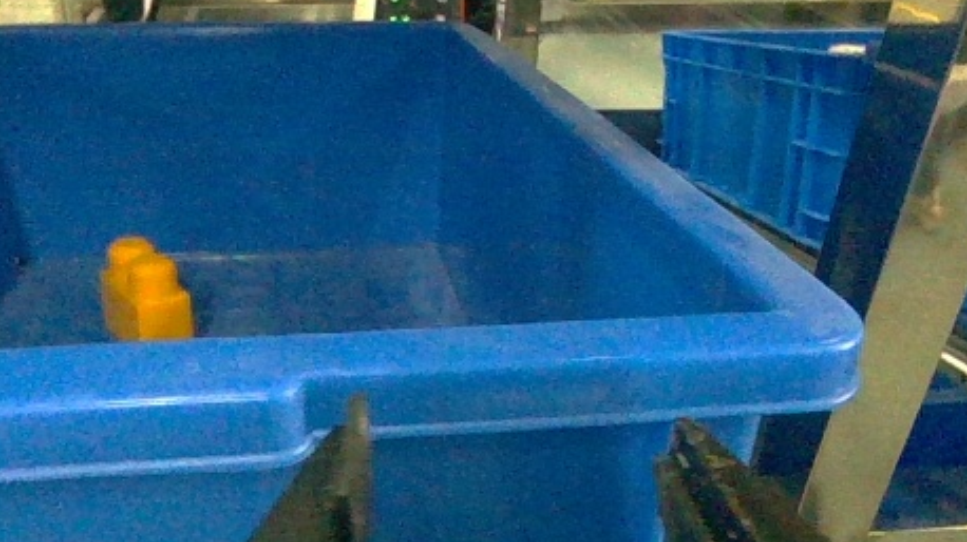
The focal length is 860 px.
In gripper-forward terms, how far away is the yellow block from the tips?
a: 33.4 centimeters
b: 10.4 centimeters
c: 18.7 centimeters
a
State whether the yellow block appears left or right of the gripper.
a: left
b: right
a
